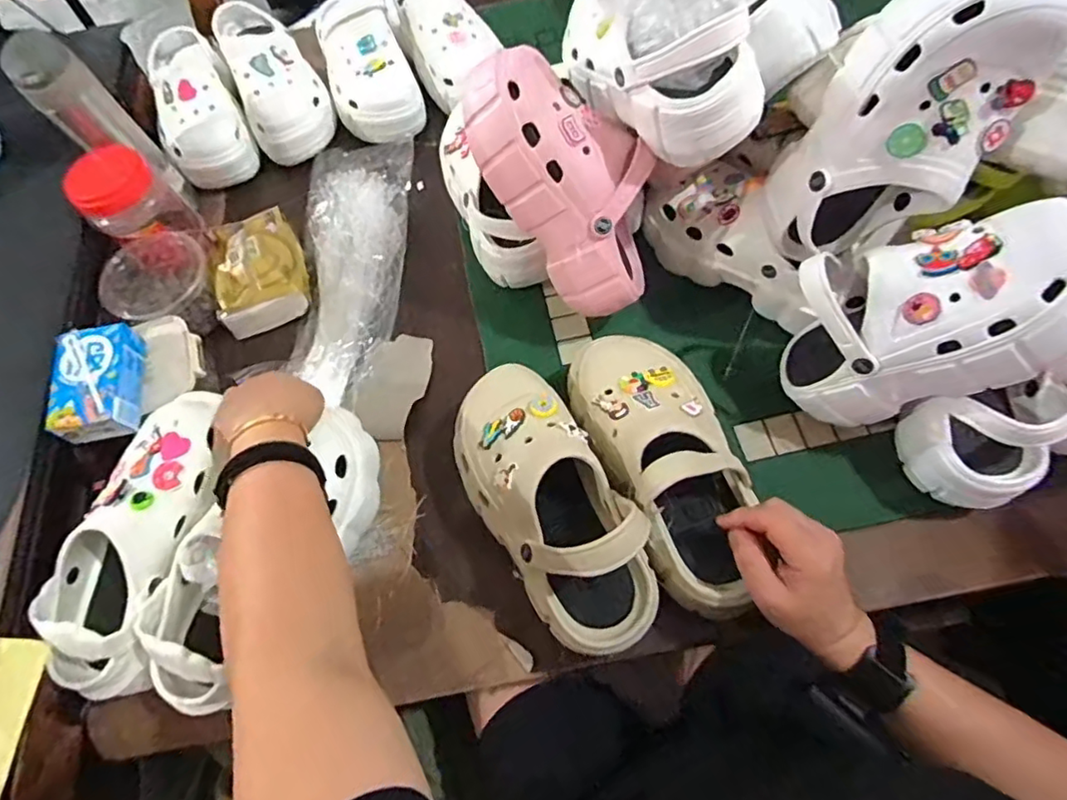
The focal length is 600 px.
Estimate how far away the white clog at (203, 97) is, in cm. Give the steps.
Edges: (165, 30), (226, 189)
Real size ≈ 22.6 cm
Size in pixels = √((226 − 165)² + (189 − 30)²) = 170 px
Depth = focal length × real size ÷ size in pixels = 600 × 22.6 ÷ 170 = 79.8 cm
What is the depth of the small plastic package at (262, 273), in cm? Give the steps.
Edges: (263, 210), (263, 333)
Real size ≈ 14.3 cm
Size in pixels = 333 − 210 = 123 px
Depth = focal length × real size ÷ size in pixels = 600 × 14.3 ÷ 123 = 69.8 cm
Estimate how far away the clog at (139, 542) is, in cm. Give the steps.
Edges: (185, 393), (89, 700)
Real size ≈ 28.7 cm
Size in pixels = √((185 − 89)² + (700 − 393)²) = 322 px
Depth = focal length × real size ÷ size in pixels = 600 × 28.7 ÷ 322 = 53.5 cm
